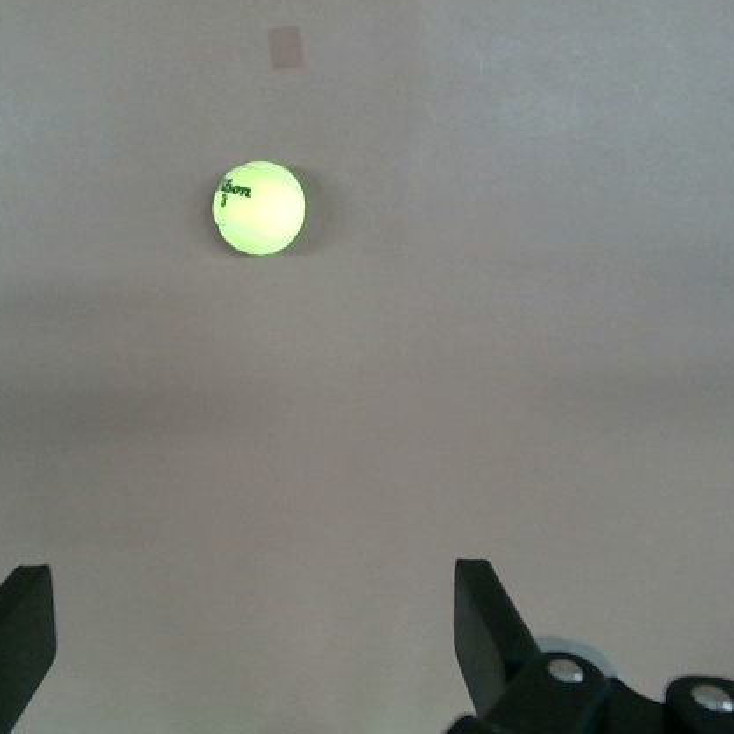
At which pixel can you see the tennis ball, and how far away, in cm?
<258, 209>, 47.7 cm
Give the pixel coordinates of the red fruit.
I'd need a view that shows the red fruit, and this one doesn't.
